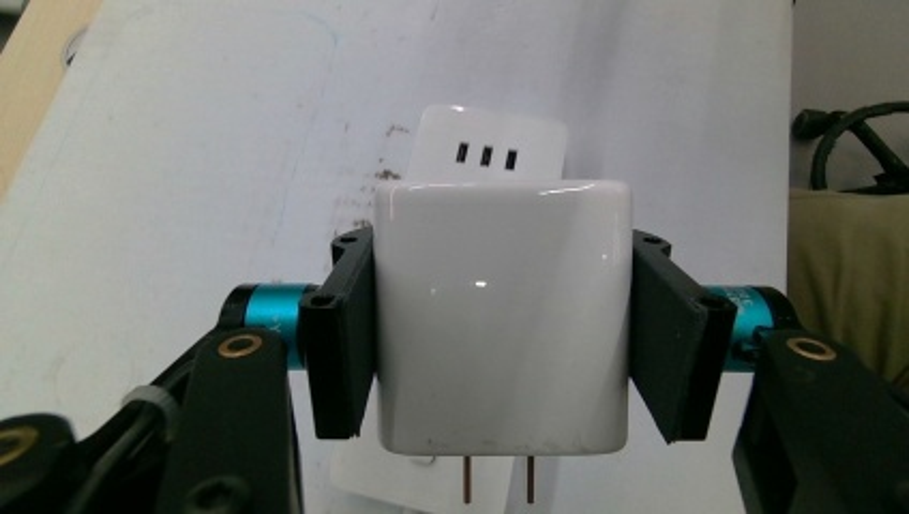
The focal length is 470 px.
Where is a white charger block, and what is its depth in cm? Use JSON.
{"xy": [502, 253], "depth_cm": 7.6}
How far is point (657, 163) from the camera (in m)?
0.282
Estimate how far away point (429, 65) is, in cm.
31.7
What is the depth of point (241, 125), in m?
0.318
